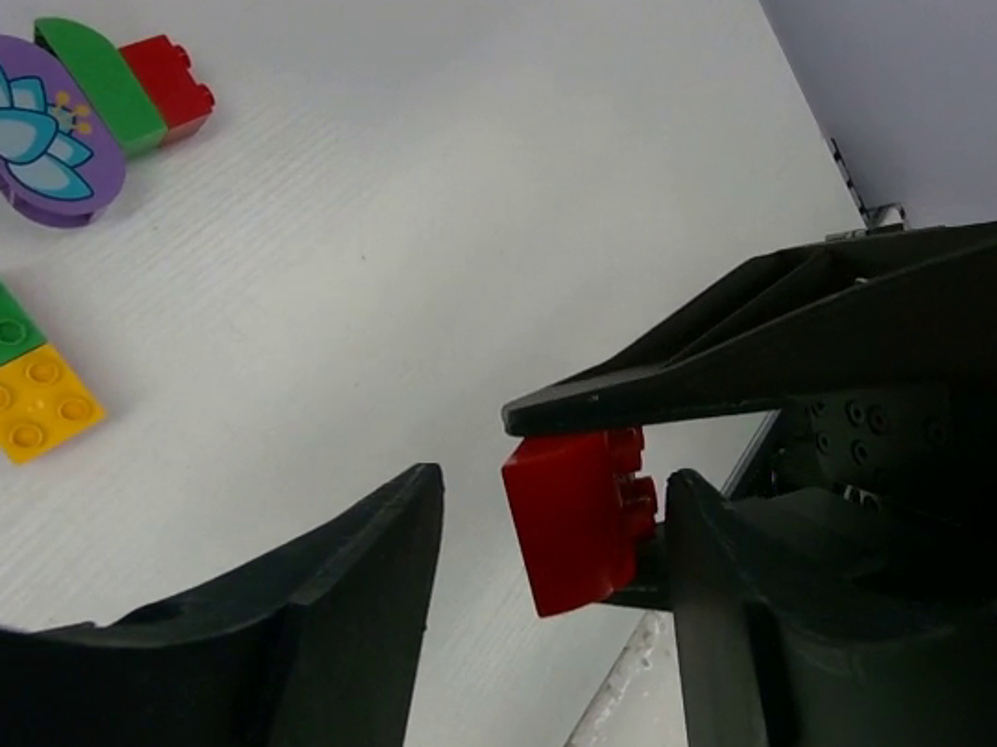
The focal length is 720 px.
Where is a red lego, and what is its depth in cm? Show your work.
Location: (580, 504)
Edge pixels: (567, 436), (607, 596)
Span in pixels = √((607 - 567)² + (596 - 436)²) = 165 px
Real span ≈ 3.2 cm
Distance from the camera = focal length · real span / span in pixels = 720 · 3.2 / 165 = 14.0 cm
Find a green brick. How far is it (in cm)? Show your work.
Location: (93, 61)
Edge pixels: (84, 93), (124, 60)
Span in pixels = √((124 - 84)² + (93 - 60)²) = 52 px
Real span ≈ 1.9 cm
Distance from the camera = focal length · real span / span in pixels = 720 · 1.9 / 52 = 26.3 cm
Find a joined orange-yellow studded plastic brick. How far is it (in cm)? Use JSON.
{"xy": [43, 406], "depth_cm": 24.4}
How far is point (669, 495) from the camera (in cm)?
13.1
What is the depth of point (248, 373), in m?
0.32
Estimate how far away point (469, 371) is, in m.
0.39
